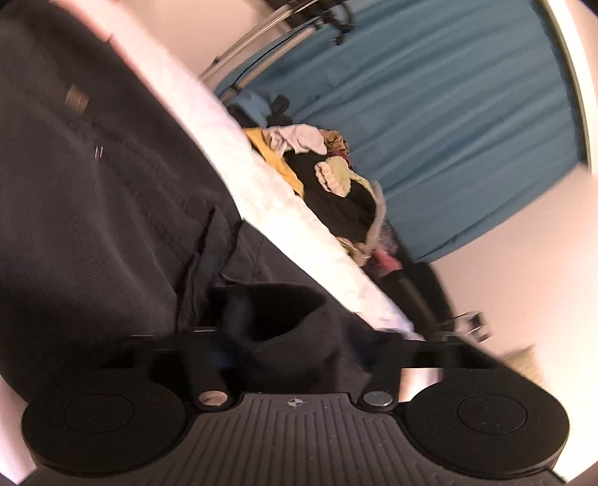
Query: Range to the white bed at pixel (x=269, y=194)?
Options: 42.8cm | 24.7cm
Result: 42.8cm
Query: Find the distance between the white bed at pixel (x=269, y=194) and the spot at pixel (x=311, y=103).
Options: 108.2cm | 191.1cm | 61.3cm | 34.7cm
Result: 108.2cm
Query: Distance of the spot at pixel (x=154, y=234) from the lens?
Options: 30.3cm | 49.8cm | 18.4cm
Result: 18.4cm
